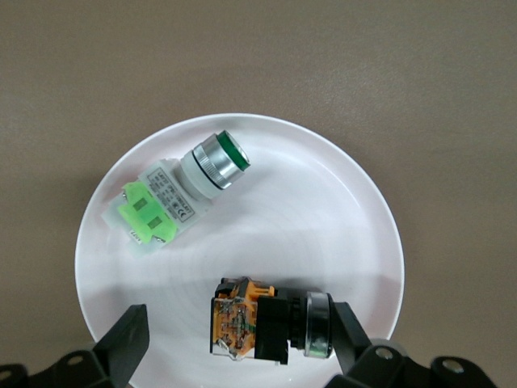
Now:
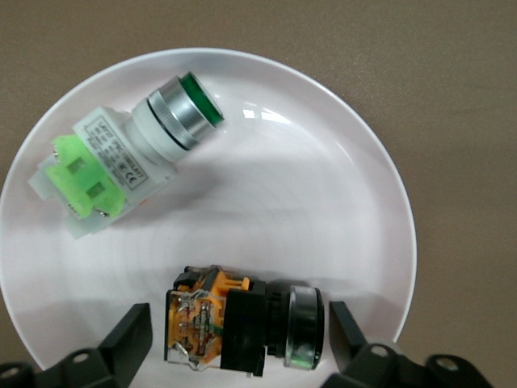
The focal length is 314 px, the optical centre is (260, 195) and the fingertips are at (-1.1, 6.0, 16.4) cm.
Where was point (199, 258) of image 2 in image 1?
[231, 270]
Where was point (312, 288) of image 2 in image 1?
[324, 293]
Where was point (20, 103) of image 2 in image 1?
[90, 152]
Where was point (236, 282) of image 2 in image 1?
[263, 290]
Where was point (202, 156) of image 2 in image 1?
[232, 192]
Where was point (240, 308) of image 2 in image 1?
[268, 311]
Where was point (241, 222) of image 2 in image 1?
[263, 241]
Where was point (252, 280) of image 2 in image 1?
[276, 288]
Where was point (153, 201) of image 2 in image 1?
[194, 228]
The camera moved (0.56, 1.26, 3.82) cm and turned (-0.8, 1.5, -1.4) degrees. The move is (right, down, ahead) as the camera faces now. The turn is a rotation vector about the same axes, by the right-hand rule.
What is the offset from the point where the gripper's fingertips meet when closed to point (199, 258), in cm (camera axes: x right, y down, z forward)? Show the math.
Same point in image 1: (231, 270)
Lens distortion: small
With the camera's turn undone = (231, 270) rotated by (0.8, -1.5, 1.4) degrees = (221, 265)
Parallax in x = 221 - 199 = 22 px
Pixels from centre = 221 - 260 = -39 px
Depth = (focal length × move right - pixels from centre × move ahead) / parallax = (314 × 0.56 - (-39) × 3.82) / 22 = (175.84 - (-148.98)) / 22 = 324.82 / 22 = 14.8 cm
Right of the camera = (x - centre x) × depth / focal length = (199 - 260) × 14.8 / 314 = -2.9 cm
Down from the camera = (y - centre y) × depth / focal length = (258 - 195) × 14.8 / 314 = 3.0 cm
Offset = (right, down, depth) - fingertips = (-2.9, 3.0, 14.8) - (-1.1, 6.0, 16.4) = (-1.8, -3.0, -1.6) cm
Between the fingers? no
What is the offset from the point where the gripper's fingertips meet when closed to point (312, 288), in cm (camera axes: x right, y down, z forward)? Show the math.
Same point in image 1: (324, 293)
Lens distortion: small
With the camera's turn undone = (324, 293) rotated by (0.8, -1.5, 1.4) degrees = (313, 289)
Parallax in x = 313 - 312 = 1 px, too small to triangulate
Depth by eye ≈ 14.5 cm
Right of the camera = (x - centre x) × depth / focal length = (312 - 260) × 14.5 / 314 = 2.4 cm
Down from the camera = (y - centre y) × depth / focal length = (288 - 195) × 14.5 / 314 = 4.3 cm
Offset = (right, down, depth) - fingertips = (2.4, 4.3, 14.5) - (-1.1, 6.0, 16.4) = (3.5, -1.7, -1.9) cm
Between the fingers? maybe
